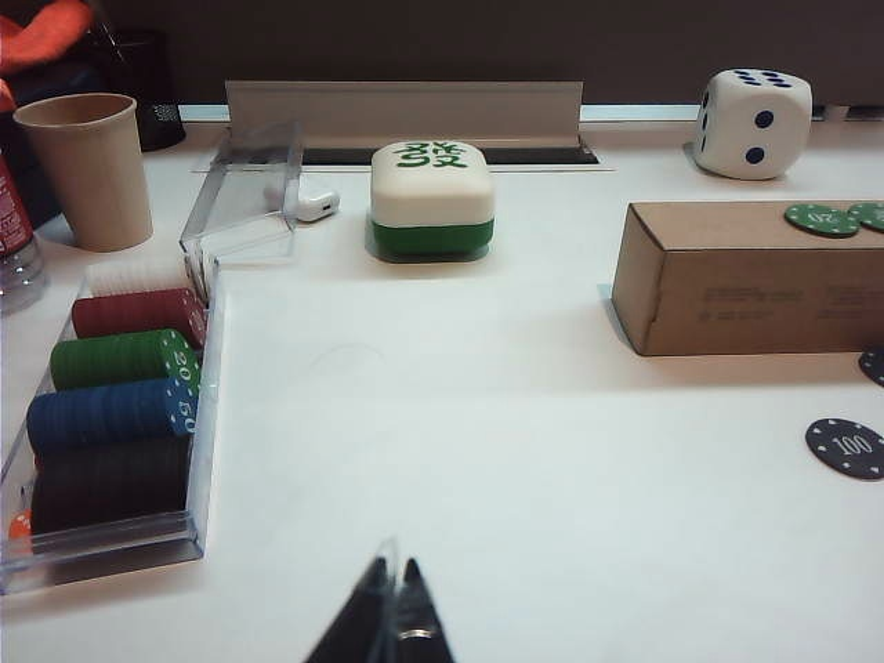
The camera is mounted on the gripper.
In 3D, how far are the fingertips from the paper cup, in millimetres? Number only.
416
